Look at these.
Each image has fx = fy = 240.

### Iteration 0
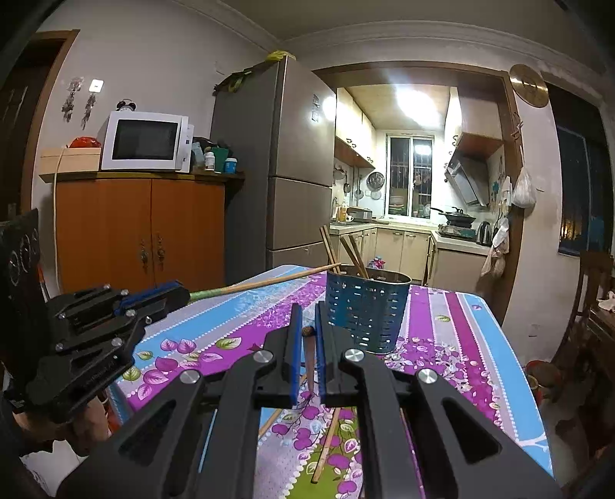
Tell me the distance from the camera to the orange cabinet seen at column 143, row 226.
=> approximately 74.6 cm
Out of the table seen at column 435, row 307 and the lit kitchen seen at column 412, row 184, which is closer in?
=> the table
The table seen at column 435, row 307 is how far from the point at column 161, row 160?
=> approximately 107.4 cm
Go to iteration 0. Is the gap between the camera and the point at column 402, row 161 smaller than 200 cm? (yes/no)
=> no

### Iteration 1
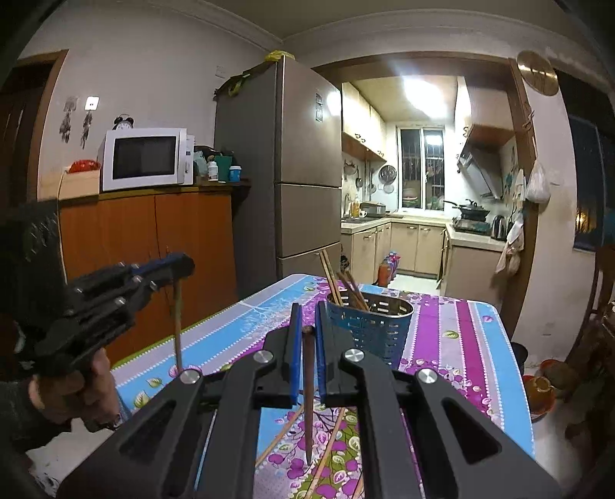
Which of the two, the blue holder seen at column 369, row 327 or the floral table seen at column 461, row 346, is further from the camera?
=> the floral table
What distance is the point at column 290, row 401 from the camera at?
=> approximately 6.4 cm

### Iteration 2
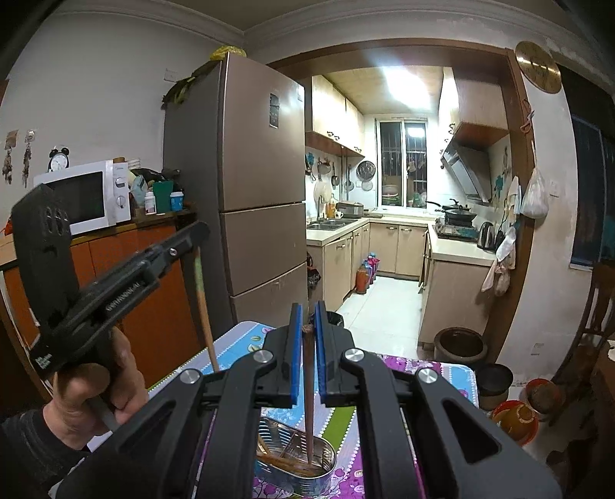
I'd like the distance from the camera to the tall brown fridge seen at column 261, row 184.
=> approximately 98.1 cm
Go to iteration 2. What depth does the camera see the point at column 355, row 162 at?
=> approximately 327.0 cm
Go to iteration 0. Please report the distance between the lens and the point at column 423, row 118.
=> approximately 254.1 cm

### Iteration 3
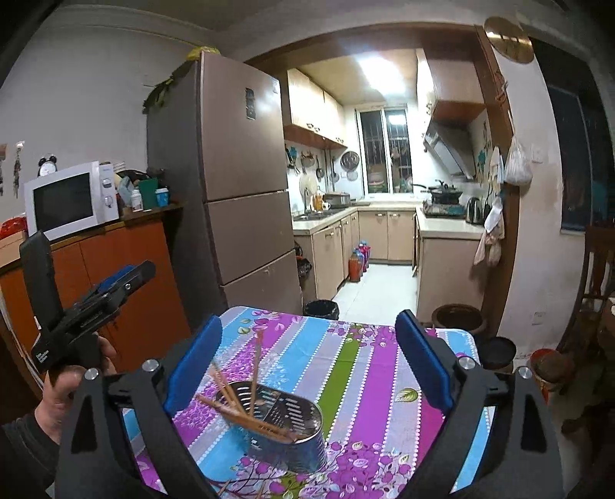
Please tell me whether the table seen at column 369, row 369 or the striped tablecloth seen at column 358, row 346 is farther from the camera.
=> the striped tablecloth
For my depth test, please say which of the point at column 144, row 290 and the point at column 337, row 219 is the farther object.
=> the point at column 337, row 219
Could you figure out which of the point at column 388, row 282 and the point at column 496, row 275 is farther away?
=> the point at column 388, row 282
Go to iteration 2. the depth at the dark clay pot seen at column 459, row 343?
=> approximately 129.8 cm

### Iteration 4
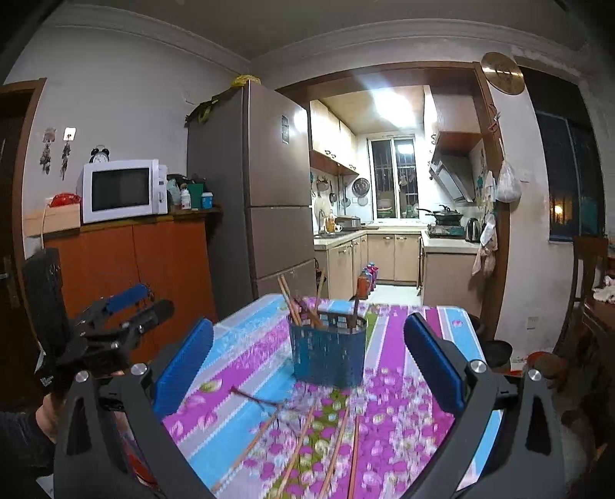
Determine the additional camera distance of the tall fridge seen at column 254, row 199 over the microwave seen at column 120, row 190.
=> approximately 38.2 cm

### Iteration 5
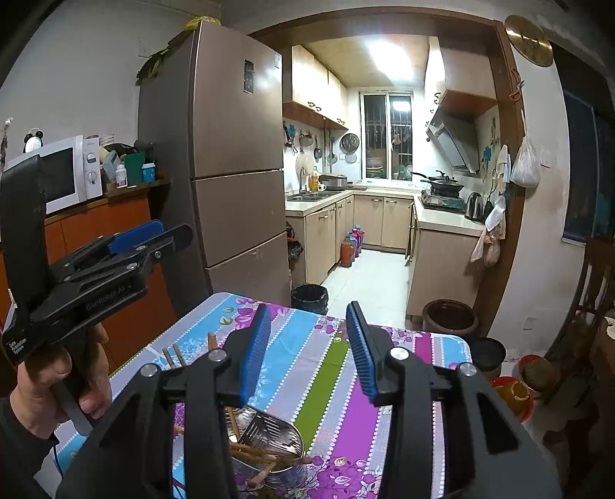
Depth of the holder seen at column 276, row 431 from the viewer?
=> approximately 22.4 cm
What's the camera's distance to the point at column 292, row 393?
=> approximately 39.4 cm
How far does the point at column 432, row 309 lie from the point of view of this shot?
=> approximately 134.3 cm
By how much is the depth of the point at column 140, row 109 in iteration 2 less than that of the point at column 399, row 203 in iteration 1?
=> 259.8 cm
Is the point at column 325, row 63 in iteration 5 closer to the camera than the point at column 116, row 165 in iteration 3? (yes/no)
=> no
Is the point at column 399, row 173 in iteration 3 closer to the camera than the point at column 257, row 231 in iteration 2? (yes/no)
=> no
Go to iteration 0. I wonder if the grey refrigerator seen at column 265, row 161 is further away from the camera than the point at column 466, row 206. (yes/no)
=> no
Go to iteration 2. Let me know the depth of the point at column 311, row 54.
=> approximately 112.1 cm
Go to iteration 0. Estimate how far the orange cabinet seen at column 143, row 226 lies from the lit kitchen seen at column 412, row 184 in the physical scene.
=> approximately 361.2 cm
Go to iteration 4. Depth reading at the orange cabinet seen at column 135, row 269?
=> approximately 77.9 cm
